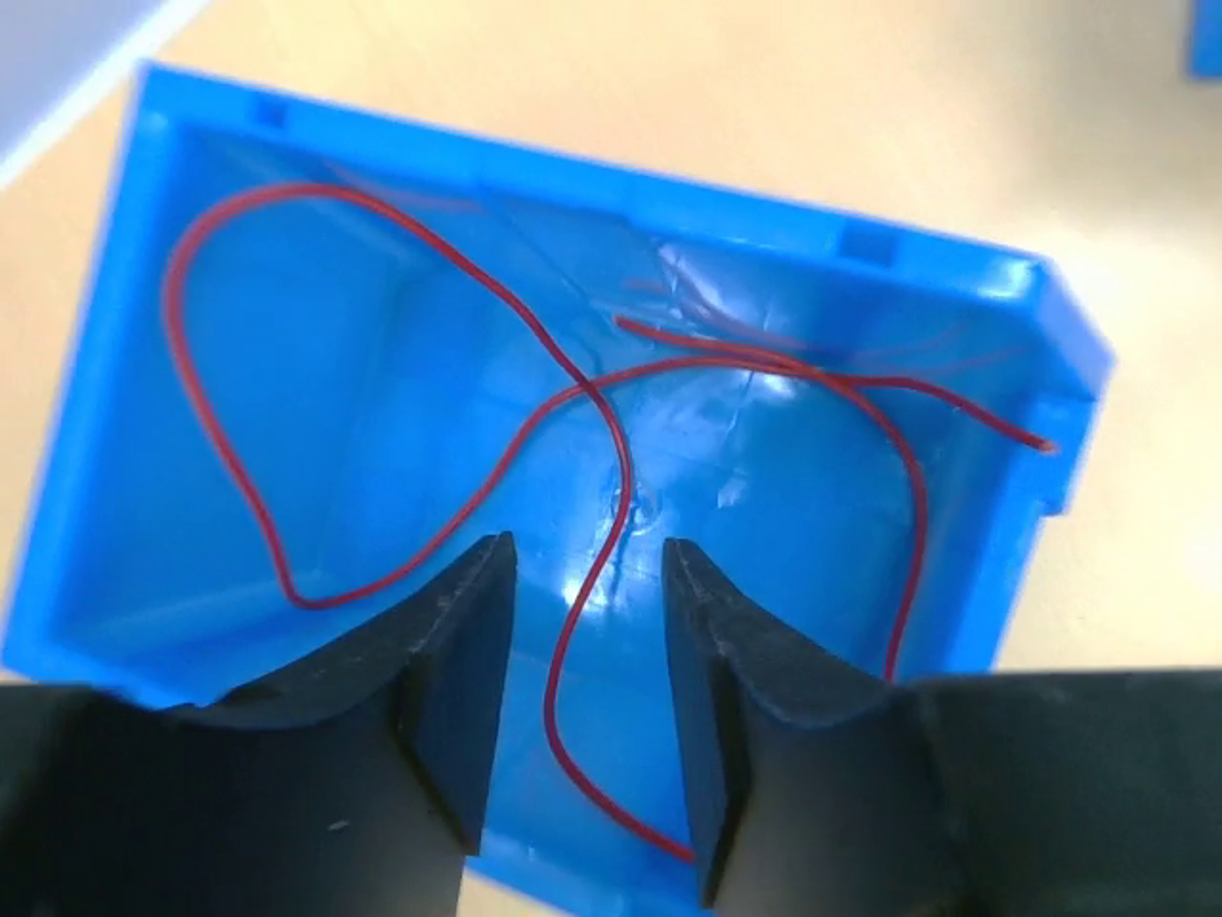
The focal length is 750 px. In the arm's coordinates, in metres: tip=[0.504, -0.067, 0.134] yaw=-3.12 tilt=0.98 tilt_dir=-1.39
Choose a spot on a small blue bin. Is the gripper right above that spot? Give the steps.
Small blue bin: at (115, 497)
Spot straight below the gripper: (674, 538)
Error right in the image: about -0.125 m
Error up in the image: about 0.013 m
Image right, in the arm's axes = (cos(yaw), sin(yaw)) = (cos(-3.12), sin(-3.12)) = (-1.000, -0.022)
Image up, in the arm's axes = (-sin(yaw), cos(yaw)) = (0.022, -1.000)
Move = error right * image right + error up * image up = -0.125 * (-1.000, -0.022) + 0.013 * (0.022, -1.000) = (0.125, -0.010) m
New position = tip + move = (0.504, -0.067) + (0.125, -0.010) = (0.629, -0.077) m
Distance to move = sqrt(0.125^2 + (-0.010)^2) = 0.125 m
Lined up (within 0.02 m)? 0.125 >= 0.02, so no
